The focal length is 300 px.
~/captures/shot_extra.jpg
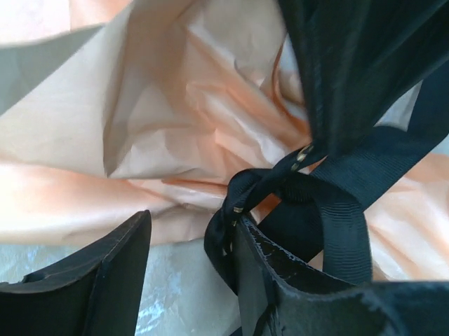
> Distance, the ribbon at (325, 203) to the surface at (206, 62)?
Roughly 3 in
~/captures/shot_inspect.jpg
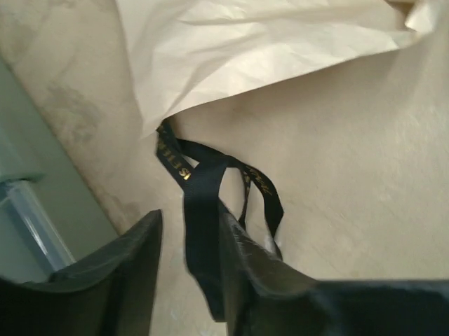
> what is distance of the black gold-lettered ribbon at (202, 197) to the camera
Roughly 12 in
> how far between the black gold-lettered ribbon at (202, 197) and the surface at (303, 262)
Roughly 5 in
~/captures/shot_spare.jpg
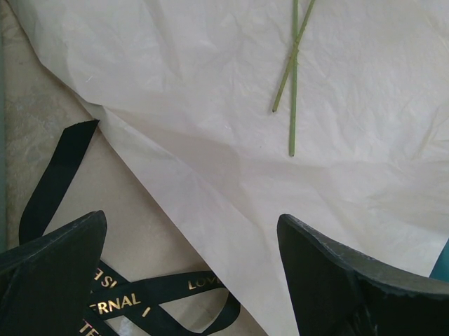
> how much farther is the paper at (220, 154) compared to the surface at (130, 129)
Roughly 2 in
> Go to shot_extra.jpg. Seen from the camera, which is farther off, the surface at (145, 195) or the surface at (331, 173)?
The surface at (145, 195)
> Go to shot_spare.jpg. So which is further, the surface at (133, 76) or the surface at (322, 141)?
The surface at (322, 141)
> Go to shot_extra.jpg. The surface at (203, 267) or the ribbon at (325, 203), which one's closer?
The ribbon at (325, 203)
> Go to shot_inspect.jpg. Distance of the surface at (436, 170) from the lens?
Roughly 12 in
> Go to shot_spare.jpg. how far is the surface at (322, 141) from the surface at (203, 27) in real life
Roughly 8 in
